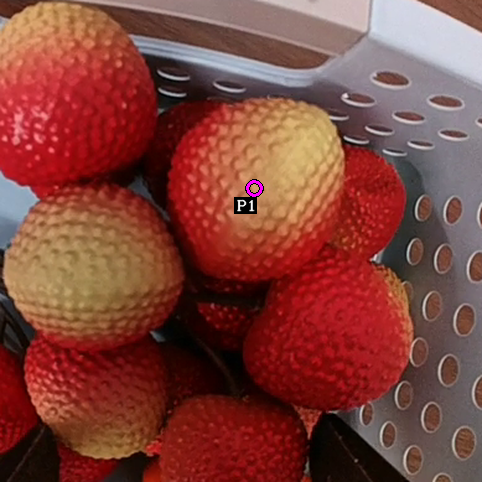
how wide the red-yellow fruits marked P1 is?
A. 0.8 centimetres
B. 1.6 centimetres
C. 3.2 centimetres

C

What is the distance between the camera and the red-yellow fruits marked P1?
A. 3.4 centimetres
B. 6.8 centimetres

B

